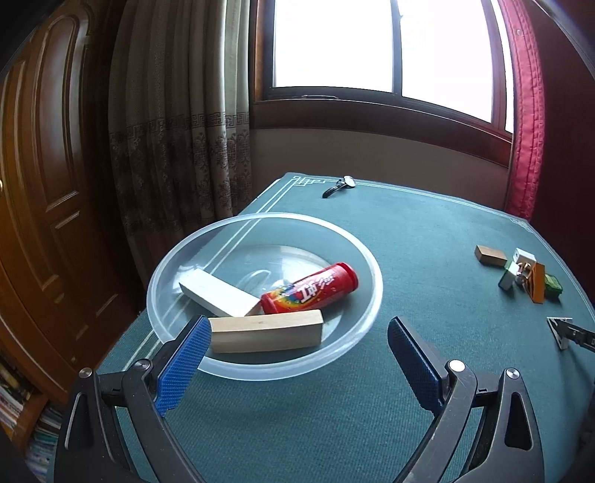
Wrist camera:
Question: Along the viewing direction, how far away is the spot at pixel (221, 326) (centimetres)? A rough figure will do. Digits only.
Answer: 16

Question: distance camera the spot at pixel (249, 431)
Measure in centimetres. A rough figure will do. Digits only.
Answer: 11

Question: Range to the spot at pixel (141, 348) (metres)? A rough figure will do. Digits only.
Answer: 0.16

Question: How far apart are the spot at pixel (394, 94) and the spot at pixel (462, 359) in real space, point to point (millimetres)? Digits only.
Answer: 888

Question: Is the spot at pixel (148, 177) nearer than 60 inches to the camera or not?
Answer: yes

